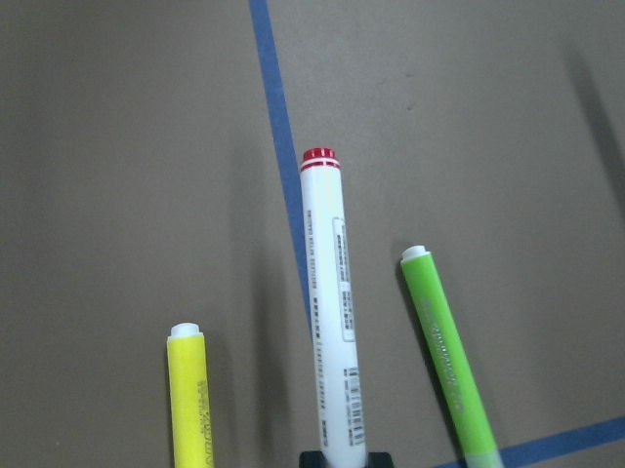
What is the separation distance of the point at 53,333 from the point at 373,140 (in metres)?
0.18

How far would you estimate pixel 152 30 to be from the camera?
24.5cm

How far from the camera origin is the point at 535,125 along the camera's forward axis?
269mm

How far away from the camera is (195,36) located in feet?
0.81

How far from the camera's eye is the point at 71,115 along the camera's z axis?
0.23 meters

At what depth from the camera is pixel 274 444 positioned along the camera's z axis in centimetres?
20.4

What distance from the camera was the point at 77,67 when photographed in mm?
234

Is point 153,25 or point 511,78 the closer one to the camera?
point 153,25

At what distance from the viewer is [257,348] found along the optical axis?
213mm

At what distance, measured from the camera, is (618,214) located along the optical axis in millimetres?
263

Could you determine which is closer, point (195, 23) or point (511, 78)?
point (195, 23)

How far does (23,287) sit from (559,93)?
31.1 centimetres

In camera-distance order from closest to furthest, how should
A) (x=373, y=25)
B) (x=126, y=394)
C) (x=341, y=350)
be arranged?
(x=341, y=350) → (x=126, y=394) → (x=373, y=25)

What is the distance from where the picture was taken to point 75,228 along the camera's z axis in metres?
0.21

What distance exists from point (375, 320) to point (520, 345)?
0.256ft

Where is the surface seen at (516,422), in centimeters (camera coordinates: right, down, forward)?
(10.0, 9.2, 22.3)

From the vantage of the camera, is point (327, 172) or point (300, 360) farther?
point (300, 360)

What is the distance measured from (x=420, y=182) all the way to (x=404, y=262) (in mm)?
50

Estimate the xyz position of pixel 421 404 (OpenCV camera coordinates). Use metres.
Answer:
(0.052, 0.081, 0.218)

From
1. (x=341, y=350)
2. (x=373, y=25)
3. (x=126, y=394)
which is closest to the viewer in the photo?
(x=341, y=350)

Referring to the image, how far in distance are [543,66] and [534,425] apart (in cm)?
21.0

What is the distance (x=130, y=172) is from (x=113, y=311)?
6.9 cm

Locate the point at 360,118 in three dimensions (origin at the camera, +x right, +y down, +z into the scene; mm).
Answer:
(27, -65, 252)
